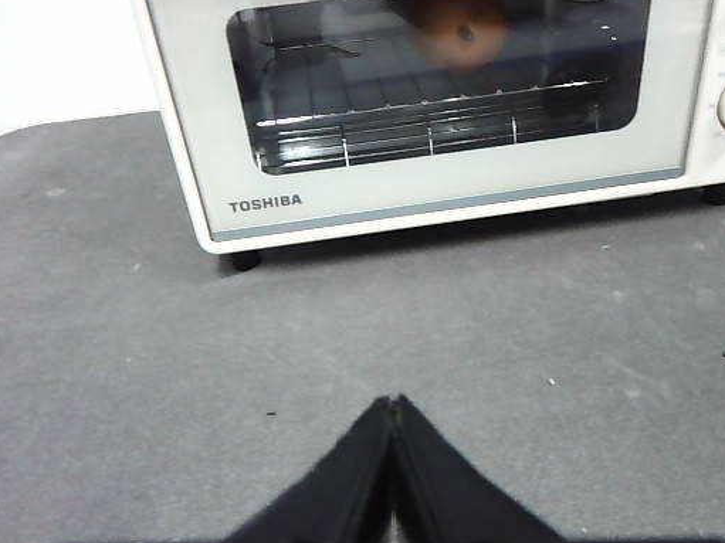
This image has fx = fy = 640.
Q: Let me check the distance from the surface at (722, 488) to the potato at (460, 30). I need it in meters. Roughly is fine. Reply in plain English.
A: The distance from the surface at (722, 488) to the potato at (460, 30) is 0.25m.
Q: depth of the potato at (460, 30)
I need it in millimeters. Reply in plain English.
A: The distance from the camera to the potato at (460, 30) is 340mm.
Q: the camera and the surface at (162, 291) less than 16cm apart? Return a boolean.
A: false
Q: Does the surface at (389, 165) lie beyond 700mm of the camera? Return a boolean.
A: false
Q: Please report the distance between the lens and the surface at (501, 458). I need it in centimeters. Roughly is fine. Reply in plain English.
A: The z-distance from the camera to the surface at (501, 458) is 26cm.
